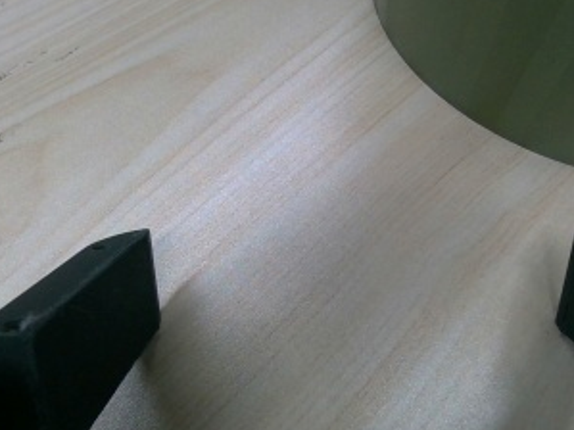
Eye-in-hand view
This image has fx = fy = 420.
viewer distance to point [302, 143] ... 122 millimetres
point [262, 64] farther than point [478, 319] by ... 41 millimetres
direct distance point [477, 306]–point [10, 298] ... 113 millimetres
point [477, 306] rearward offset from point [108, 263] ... 26 millimetres
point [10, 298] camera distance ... 105 millimetres
